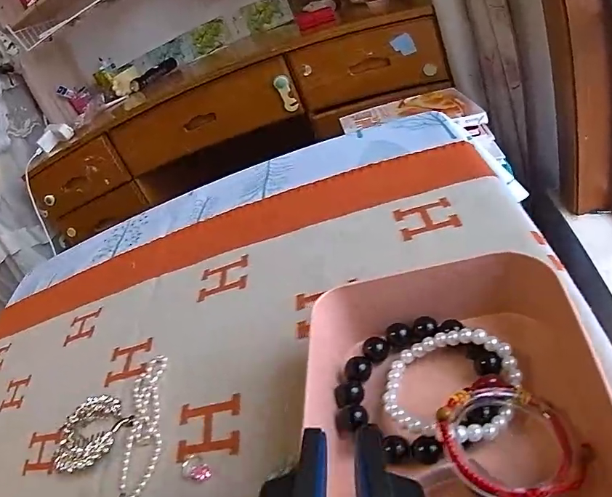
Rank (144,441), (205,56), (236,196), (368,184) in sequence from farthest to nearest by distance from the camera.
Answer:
(205,56) > (236,196) > (368,184) > (144,441)

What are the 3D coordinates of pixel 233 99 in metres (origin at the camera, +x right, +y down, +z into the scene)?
(-0.172, -0.356, 1.003)

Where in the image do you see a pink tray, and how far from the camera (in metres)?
[591, 376], 0.153 metres

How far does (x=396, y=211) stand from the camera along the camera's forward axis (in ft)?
1.188

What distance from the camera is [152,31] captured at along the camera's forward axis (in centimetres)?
138.3

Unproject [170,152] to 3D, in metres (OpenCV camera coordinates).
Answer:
(-0.347, -0.255, 1.094)

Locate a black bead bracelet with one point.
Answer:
(357,387)

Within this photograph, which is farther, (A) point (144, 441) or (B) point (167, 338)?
(B) point (167, 338)

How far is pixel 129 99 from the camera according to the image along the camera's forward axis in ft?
4.077

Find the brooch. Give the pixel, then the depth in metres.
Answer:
(88, 433), 0.289 metres

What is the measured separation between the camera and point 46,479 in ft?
0.876

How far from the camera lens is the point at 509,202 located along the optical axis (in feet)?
1.055

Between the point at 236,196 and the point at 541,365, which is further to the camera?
the point at 236,196

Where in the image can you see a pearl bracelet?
[409,384]

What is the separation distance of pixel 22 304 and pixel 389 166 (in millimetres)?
520

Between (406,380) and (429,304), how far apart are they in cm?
4.5

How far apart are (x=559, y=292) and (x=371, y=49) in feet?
2.820

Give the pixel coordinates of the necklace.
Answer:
(143, 442)

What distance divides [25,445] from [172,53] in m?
1.438

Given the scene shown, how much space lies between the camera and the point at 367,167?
0.439m

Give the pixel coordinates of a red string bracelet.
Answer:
(511,464)

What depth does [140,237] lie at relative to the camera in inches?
20.81

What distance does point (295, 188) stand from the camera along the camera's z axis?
0.457 metres
